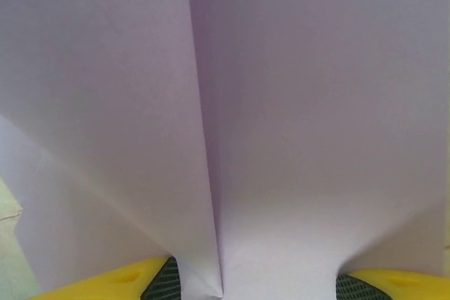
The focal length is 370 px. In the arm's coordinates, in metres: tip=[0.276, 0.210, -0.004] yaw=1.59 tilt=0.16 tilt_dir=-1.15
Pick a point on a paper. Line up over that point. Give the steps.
Paper: at (317, 68)
Going straight down, the gripper lands at: (267, 275)
Offset right in the picture: about 0.009 m
Offset up in the picture: about 0.057 m
Picture right, in the arm's axes = (cos(yaw), sin(yaw)) = (cos(1.59), sin(1.59)) = (-0.019, 1.000)
Picture up, in the arm's axes = (-sin(yaw), cos(yaw)) = (-1.000, -0.019)
Move = offset right * picture right + offset up * picture up = 0.009 * (-0.019, 1.000) + 0.057 * (-1.000, -0.019) = (-0.057, 0.008) m
Goal = tip + move = (0.276, 0.210) + (-0.057, 0.008) = (0.219, 0.218) m
Distance to move = sqrt((-0.057)^2 + 0.008^2) = 0.058 m
Lined up before the move (within 0.02 m)? 0.058 >= 0.02, so no
